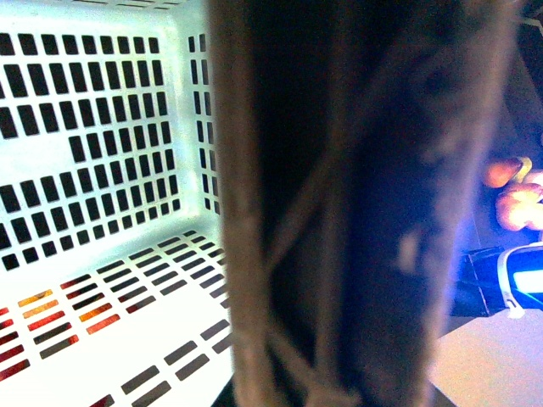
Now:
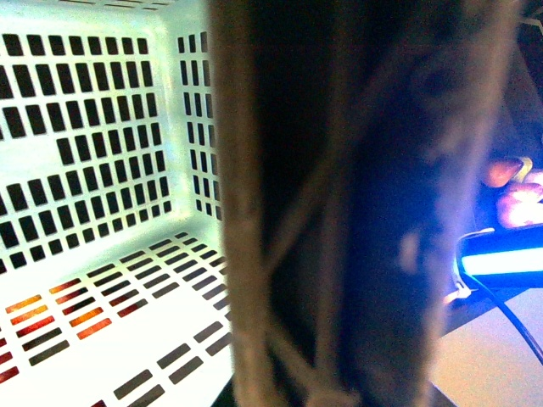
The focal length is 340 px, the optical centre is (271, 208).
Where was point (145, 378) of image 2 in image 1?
[152, 374]
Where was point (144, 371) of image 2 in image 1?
[151, 367]
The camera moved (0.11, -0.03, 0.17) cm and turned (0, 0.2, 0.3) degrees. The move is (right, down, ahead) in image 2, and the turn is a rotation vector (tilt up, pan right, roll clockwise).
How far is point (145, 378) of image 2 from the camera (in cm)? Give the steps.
Match in image 1: (152, 374)
Lens distortion: small
Corrected for the turn = (152, 374) rotated by (0, -0.2, -0.3) degrees = (152, 375)
Disparity in x = 152 - 145 = 7 px, too small to triangulate
Estimated depth: about 20.2 cm
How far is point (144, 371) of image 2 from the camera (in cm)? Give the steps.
Match in image 1: (151, 367)
Lens distortion: small
Corrected for the turn = (151, 367) rotated by (0, -0.2, -0.3) degrees = (150, 368)
Disparity in x = 150 - 144 = 6 px, too small to triangulate
Estimated depth: about 20.6 cm
